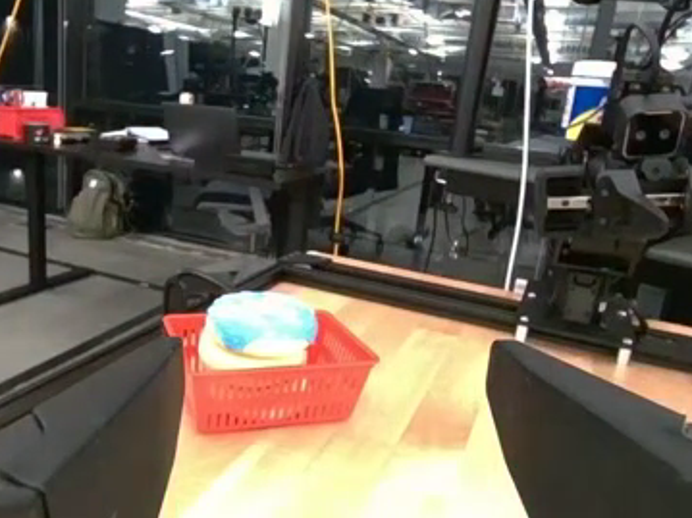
Which way to the red basket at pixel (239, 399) from the tool tip, left or right? Answer in JSON. Answer: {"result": "left"}
The blue-frosted donut, left or right of the fingertips, and how much in inches? Answer in JSON. Count right as positive. Answer: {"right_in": -0.9}
Along the approach axis only, how far from the fingertips to the blue-frosted donut in inches? Answer in JSON. Answer: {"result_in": 12.6}
